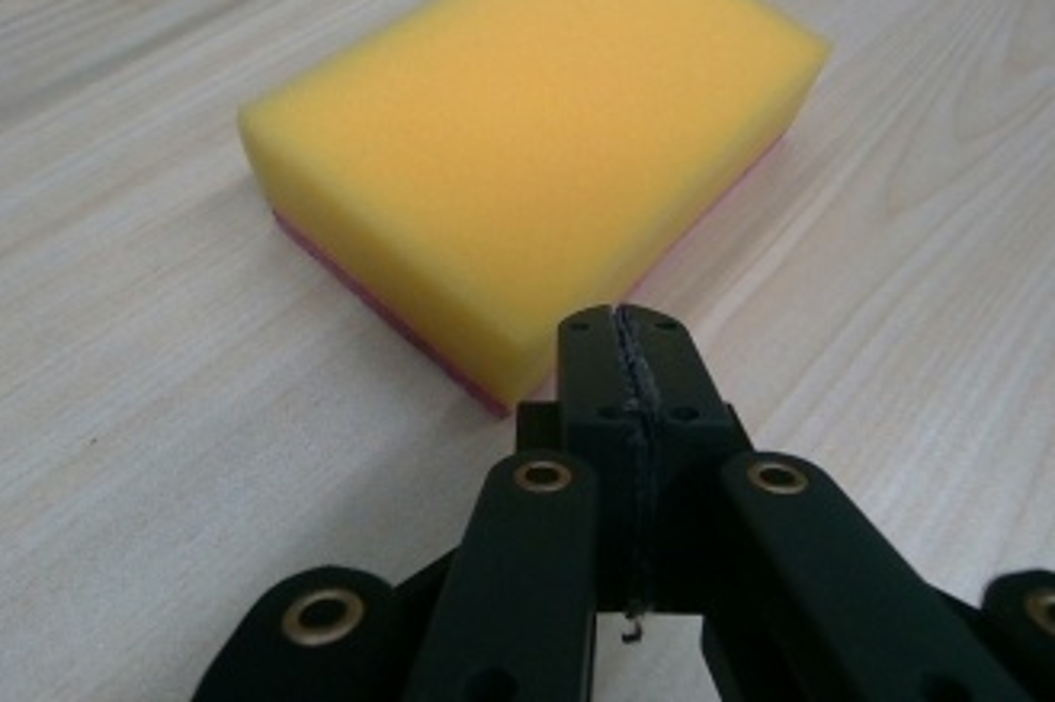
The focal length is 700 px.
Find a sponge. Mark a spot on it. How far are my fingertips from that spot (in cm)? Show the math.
Where the fingertips would meet: at (618, 357), depth: about 11.2 cm
Sponge: at (495, 155), depth: about 12.6 cm
Ahead = object depth - fingertip depth = 12.6 - 11.2 = 1.4 cm
Right of the fingertips: about -2.1 cm
Down from the fingertips: about -3.6 cm
Distance = sqrt(ahead^2 + right^2 + down^2) = sqrt(1.4^2 + (-2.1)^2 + (-3.6)^2) = 4.4 cm
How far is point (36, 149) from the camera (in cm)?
14.9
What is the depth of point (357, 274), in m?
0.134
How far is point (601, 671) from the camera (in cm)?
11.0
